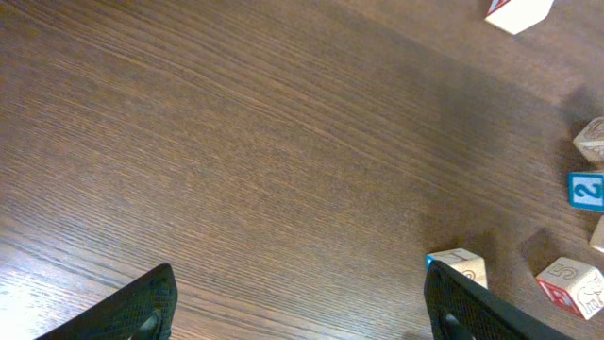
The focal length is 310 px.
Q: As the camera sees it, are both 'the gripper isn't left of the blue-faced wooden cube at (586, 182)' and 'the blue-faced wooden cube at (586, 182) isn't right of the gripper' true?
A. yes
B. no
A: B
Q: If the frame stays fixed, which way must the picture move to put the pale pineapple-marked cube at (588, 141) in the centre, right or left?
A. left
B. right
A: A
